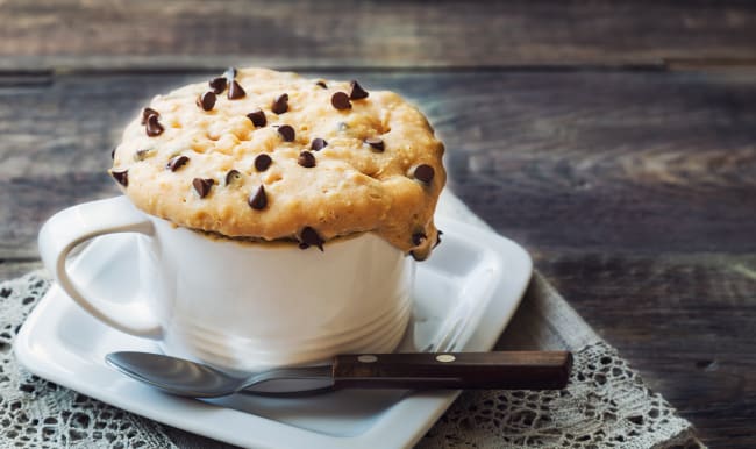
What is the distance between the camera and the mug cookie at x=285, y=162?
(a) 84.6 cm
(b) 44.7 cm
b

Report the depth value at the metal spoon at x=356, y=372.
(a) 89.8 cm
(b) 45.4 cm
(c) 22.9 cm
b

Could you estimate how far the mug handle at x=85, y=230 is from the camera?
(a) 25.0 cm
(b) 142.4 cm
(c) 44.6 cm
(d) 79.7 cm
c

